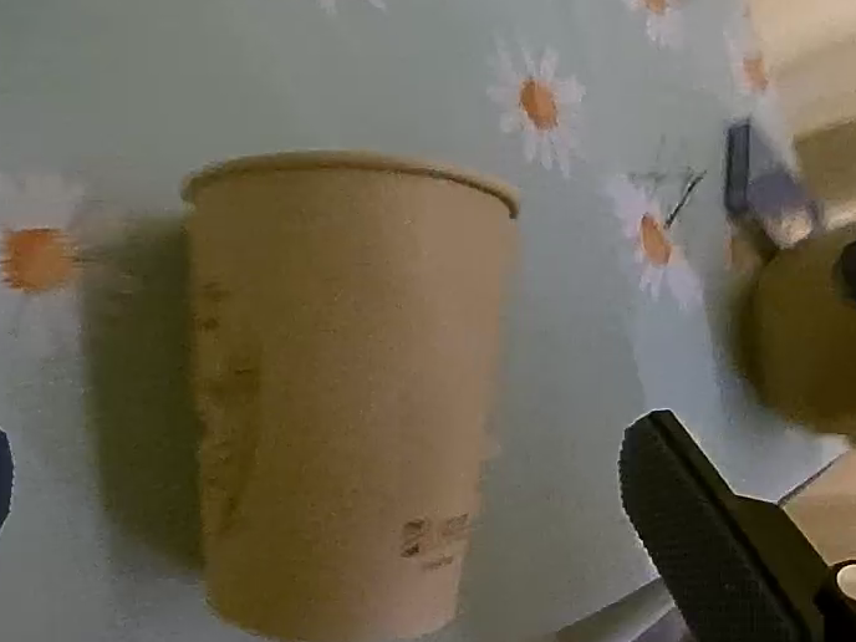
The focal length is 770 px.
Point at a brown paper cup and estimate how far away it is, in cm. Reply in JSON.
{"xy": [344, 279], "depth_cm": 12.7}
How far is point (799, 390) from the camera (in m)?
0.279
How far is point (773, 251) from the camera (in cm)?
33.1
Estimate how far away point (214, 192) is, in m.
0.137
